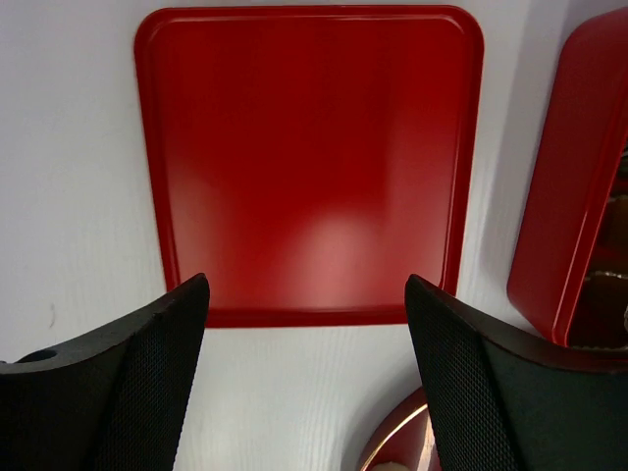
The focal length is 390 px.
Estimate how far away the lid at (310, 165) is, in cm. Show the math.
Physical span ≈ 19.4 cm
Edges: (150, 168), (470, 163)
Apparent span = √((470 − 150)² + (168 − 163)²) = 320 px
Depth = focal length × physical span ÷ apparent span = 390 × 19.4 ÷ 320 = 23.6 cm
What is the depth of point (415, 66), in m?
0.216
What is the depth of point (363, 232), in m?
0.246
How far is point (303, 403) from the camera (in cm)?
29.0
